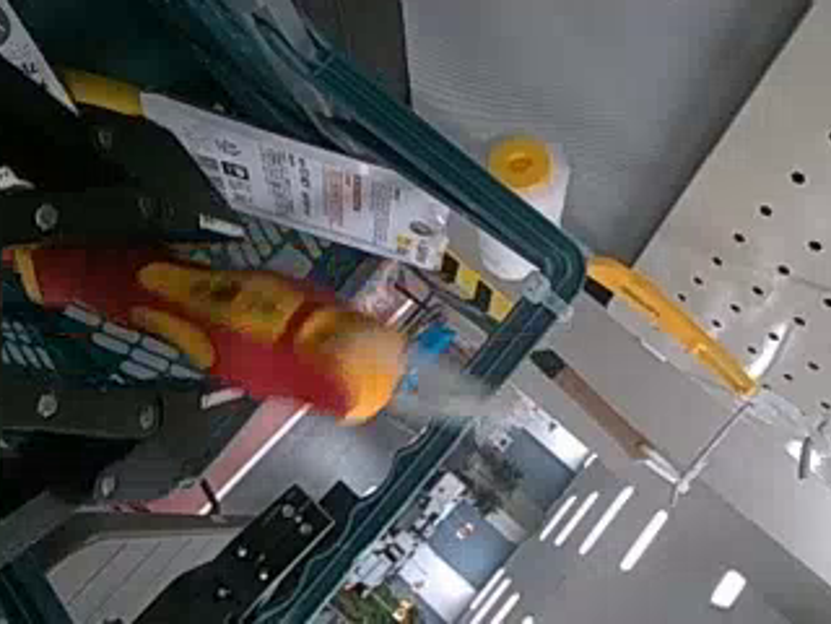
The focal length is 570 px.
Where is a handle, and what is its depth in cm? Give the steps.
Location: (616, 279)
Edges: (593, 257), (757, 389)
Span in the image = sqrt((757 - 593)**2 + (389 - 257)**2) = 211 px
Physical span ~ 9.4 cm
Distance = focal length * physical span / span in the image = 570 * 9.4 / 211 = 25.4 cm
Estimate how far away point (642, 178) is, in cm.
38.1
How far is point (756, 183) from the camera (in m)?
0.28
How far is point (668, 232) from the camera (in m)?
0.35
